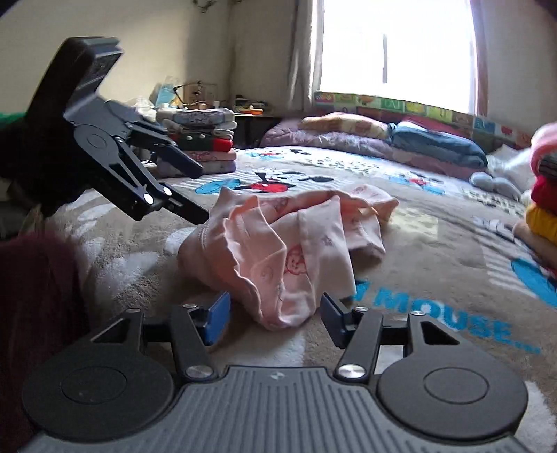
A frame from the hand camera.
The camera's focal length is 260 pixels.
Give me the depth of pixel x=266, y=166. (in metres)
0.773 m.
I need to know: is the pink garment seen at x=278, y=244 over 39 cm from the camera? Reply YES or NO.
NO.
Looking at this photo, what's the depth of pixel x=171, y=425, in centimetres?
3.7 cm.
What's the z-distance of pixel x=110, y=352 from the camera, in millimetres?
55 mm.
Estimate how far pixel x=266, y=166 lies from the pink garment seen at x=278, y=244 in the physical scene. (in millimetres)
606 mm.
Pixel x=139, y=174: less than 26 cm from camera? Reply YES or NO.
YES.
